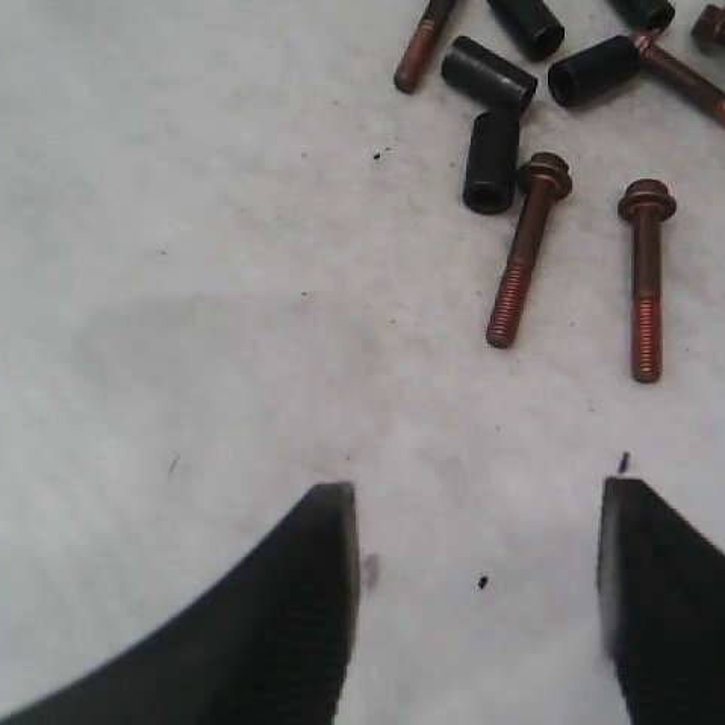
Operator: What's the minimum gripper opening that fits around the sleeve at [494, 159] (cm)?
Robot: 1.7 cm
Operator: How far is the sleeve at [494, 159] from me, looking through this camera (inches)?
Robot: 10.1 in
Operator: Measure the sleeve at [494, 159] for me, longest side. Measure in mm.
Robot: 39 mm
